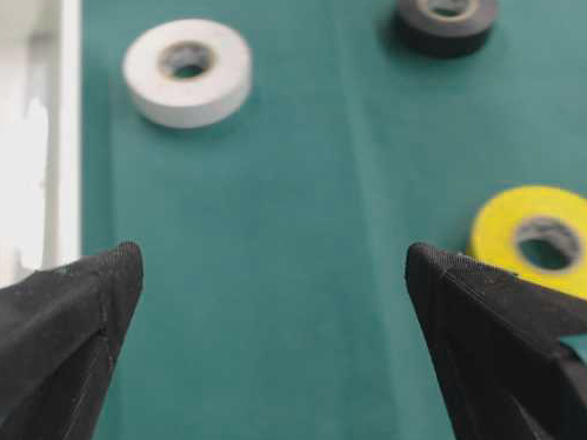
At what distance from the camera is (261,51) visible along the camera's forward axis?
486 mm

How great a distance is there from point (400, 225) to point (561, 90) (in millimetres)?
149

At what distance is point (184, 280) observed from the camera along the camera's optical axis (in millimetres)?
386

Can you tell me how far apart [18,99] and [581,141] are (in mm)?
340

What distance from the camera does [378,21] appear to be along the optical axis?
503mm

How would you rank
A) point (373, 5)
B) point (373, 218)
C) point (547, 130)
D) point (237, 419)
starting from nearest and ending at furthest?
point (237, 419), point (373, 218), point (547, 130), point (373, 5)

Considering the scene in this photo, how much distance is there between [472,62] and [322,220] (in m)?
0.158

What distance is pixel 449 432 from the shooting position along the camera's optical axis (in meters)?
0.342

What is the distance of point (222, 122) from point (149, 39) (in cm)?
7.4

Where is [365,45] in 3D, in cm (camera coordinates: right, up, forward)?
(4.7, 11.4, 49.1)

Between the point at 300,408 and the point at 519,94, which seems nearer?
the point at 300,408

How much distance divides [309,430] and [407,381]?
5.2 centimetres

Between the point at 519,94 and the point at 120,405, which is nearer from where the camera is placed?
the point at 120,405

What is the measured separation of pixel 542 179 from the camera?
1.405 feet

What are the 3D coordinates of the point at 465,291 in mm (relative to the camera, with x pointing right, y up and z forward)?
(29, -12, 126)

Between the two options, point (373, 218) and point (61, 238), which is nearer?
point (61, 238)

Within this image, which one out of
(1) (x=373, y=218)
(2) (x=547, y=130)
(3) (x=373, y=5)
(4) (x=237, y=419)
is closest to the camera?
(4) (x=237, y=419)

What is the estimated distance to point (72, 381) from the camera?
135mm

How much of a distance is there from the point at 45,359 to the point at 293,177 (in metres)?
0.318

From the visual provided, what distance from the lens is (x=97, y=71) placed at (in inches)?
18.69

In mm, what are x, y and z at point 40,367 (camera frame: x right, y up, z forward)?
(-38, -22, 112)

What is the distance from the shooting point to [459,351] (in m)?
0.139

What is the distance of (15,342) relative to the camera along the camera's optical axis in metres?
0.103
